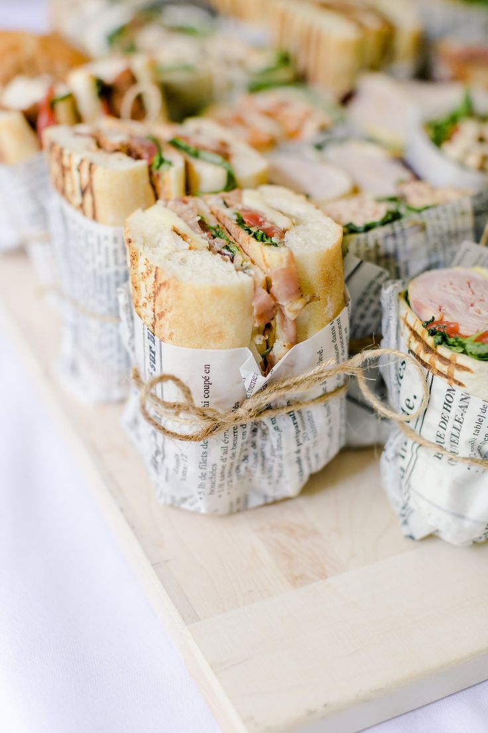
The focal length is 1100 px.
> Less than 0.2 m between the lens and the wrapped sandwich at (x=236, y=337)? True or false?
False.
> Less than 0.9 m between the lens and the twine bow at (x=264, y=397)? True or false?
True.
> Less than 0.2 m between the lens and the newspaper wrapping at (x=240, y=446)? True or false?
False.
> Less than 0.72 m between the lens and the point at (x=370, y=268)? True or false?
True.
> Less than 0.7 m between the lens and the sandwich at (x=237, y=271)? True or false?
True.
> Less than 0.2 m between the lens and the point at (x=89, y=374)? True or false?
False.
